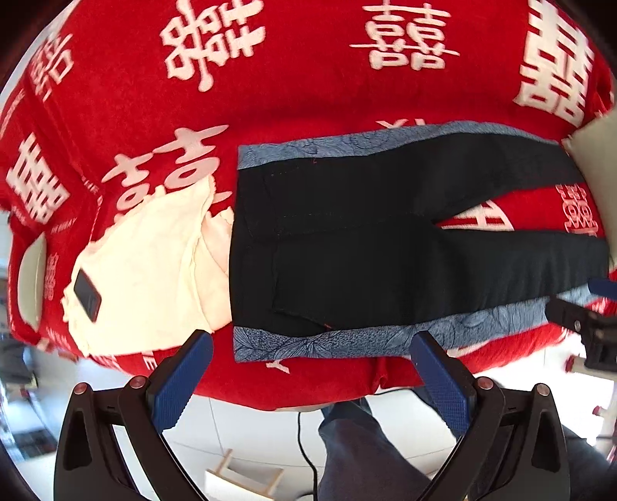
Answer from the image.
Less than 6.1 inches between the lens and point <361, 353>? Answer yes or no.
no
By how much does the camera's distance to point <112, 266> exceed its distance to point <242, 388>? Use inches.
2
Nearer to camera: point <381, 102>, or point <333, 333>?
point <333, 333>
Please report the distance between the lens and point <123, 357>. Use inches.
13
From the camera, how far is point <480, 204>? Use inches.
12
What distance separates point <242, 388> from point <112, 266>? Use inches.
15
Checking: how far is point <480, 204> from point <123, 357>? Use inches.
27
